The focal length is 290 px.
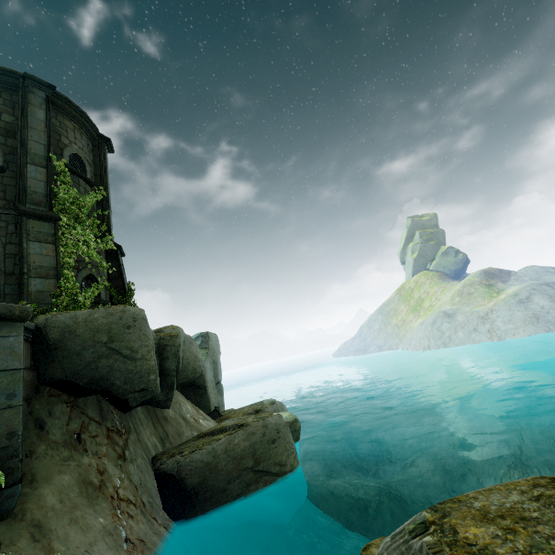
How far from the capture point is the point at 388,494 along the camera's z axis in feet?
57.7

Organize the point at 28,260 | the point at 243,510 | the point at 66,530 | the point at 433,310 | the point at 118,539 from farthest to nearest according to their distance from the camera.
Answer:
1. the point at 433,310
2. the point at 28,260
3. the point at 243,510
4. the point at 118,539
5. the point at 66,530

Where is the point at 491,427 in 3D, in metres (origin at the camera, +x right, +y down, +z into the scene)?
(14.16, 9.95, 19.62)

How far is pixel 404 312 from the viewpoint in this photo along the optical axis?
5268cm

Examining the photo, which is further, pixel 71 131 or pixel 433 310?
pixel 433 310

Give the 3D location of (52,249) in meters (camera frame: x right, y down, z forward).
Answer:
(-7.01, -0.86, 9.13)

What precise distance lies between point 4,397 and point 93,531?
2.88m

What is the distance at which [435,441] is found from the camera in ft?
74.2

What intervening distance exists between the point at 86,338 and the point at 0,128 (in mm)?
8470

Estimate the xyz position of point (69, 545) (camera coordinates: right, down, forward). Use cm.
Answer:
(-349, 449, 498)

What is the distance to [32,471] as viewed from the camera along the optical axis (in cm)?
570

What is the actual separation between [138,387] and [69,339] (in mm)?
2027

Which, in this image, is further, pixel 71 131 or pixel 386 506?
pixel 386 506

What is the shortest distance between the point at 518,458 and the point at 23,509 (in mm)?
23546

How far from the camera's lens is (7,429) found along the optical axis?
508cm

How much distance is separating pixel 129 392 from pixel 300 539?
6453mm

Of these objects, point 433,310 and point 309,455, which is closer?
point 309,455

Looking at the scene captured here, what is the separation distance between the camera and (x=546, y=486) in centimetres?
174

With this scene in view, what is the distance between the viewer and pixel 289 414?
11452 millimetres

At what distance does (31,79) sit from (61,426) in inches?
466

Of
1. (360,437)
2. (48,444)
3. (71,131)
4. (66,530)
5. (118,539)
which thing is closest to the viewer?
(66,530)

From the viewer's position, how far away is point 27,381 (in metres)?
6.70

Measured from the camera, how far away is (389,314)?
56.7 meters
